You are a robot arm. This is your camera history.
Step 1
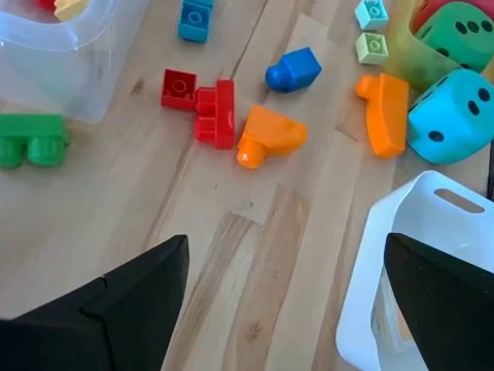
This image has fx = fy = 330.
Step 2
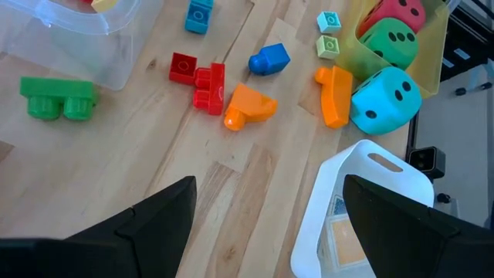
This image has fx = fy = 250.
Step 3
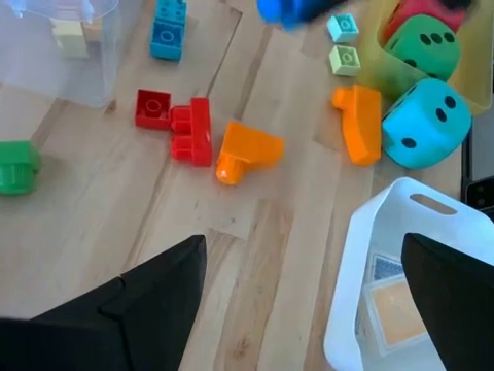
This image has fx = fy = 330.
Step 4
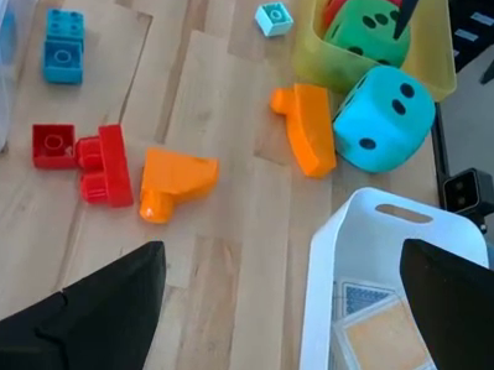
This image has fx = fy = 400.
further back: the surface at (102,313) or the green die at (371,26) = The green die at (371,26).
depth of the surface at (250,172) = 39.9 centimetres.
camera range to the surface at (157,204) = 32.7 centimetres.
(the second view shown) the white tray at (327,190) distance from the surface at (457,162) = 204.1 centimetres.
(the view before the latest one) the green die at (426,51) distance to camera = 39.1 centimetres.
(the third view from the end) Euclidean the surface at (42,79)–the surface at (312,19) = 42.7 centimetres.
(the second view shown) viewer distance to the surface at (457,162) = 179.7 centimetres.
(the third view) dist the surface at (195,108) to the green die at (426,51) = 29.1 centimetres.
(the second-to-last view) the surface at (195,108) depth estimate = 33.7 centimetres.
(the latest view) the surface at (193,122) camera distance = 40.1 centimetres.
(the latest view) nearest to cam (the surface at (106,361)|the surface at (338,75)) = The surface at (106,361).
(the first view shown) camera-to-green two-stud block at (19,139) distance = 28.0 centimetres.
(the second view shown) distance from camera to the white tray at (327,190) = 32.5 centimetres.
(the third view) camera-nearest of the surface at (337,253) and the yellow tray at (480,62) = The surface at (337,253).
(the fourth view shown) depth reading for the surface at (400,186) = 45.4 centimetres.
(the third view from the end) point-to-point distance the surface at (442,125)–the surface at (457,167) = 31.8 centimetres.
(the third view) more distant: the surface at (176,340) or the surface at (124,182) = The surface at (124,182).
